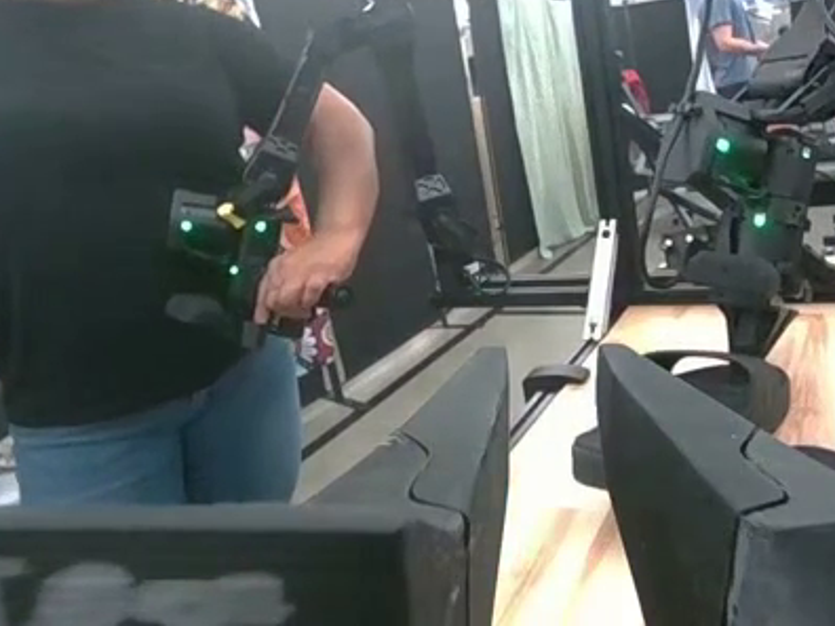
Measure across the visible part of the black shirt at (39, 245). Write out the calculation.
Physical size ≈ 45.0 cm
Opposite edges: (8, 416), (84, 5)
Size in pixels = √((84 − 8)² + (416 − 5)²) = 418 px
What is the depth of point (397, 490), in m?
0.060
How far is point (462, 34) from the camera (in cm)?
375.2
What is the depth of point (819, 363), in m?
0.602
